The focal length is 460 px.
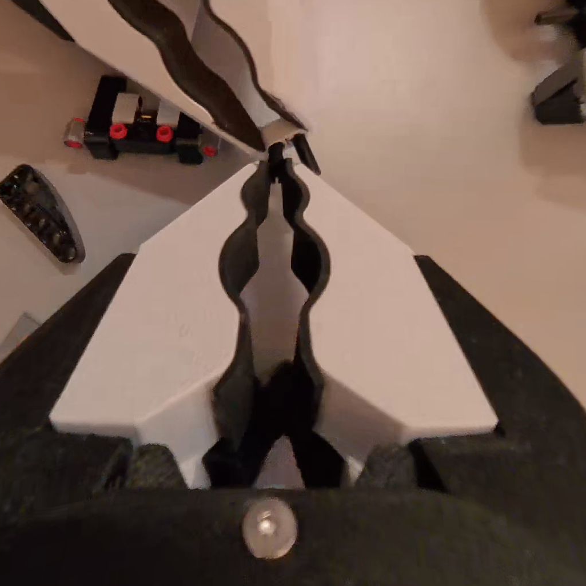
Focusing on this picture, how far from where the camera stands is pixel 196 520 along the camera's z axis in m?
0.06

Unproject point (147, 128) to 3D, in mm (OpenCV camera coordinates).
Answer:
(-52, -59, 154)

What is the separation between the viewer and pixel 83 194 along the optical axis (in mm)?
165

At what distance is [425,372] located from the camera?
75mm

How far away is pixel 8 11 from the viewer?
162 millimetres

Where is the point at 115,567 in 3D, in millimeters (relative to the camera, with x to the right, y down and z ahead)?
(-18, 27, 52)

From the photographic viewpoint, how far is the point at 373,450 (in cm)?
7.4

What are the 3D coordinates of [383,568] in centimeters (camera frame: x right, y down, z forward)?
(0.9, 2.7, 5.3)

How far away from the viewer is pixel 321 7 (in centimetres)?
16.9

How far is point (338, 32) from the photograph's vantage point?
0.17 m

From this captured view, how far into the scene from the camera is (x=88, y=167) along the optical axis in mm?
165

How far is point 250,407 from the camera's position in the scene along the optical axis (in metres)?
0.16
